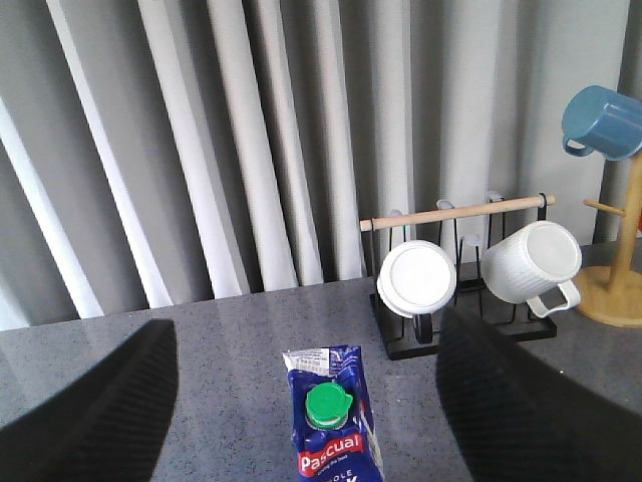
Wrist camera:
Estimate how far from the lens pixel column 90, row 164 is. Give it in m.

~0.730 metres

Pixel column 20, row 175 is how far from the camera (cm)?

~68.6 centimetres

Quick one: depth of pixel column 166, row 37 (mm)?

~615 millimetres

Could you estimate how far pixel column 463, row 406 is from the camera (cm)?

~10.0 centimetres

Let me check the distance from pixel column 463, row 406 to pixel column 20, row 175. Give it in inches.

~29.2 inches

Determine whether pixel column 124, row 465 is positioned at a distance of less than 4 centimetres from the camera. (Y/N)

N

